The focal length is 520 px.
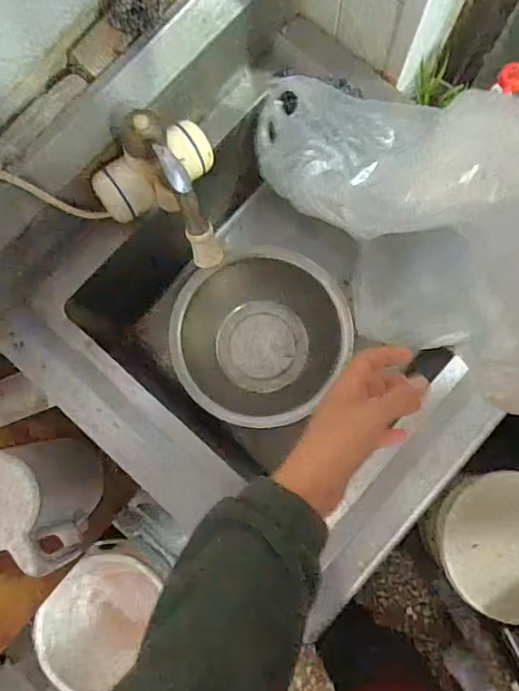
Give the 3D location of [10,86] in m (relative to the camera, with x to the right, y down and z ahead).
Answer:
(-0.271, -0.282, 0.561)

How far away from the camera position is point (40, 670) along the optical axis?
39.88 inches

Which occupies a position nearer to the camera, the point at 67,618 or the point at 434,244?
the point at 434,244

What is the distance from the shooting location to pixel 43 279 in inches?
24.91

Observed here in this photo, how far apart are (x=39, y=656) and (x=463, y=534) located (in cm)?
84.7

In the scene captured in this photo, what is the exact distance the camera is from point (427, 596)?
3.135ft

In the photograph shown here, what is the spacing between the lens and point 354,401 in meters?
0.442

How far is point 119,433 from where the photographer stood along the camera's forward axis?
634 millimetres

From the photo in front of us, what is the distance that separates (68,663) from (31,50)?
109.9 cm

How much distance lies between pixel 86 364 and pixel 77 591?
68.9 cm

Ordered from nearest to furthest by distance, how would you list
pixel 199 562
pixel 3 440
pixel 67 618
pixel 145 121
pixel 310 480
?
pixel 199 562 < pixel 310 480 < pixel 145 121 < pixel 3 440 < pixel 67 618

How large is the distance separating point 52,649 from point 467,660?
79.8 cm

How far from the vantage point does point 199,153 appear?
603 mm

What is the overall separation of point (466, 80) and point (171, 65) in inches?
17.11

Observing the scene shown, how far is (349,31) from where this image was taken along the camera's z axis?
670mm

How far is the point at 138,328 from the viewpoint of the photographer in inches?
28.51

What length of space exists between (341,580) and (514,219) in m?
0.433

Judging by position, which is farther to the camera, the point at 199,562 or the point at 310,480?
the point at 310,480

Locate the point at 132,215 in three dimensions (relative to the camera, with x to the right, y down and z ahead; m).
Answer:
(-0.148, -0.151, 0.600)

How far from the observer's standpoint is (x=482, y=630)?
0.917 metres

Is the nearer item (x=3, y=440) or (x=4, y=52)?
(x=4, y=52)

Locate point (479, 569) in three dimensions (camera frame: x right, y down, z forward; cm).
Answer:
(32.2, 32.8, 75.6)

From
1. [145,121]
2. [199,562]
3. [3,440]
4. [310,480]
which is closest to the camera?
[199,562]
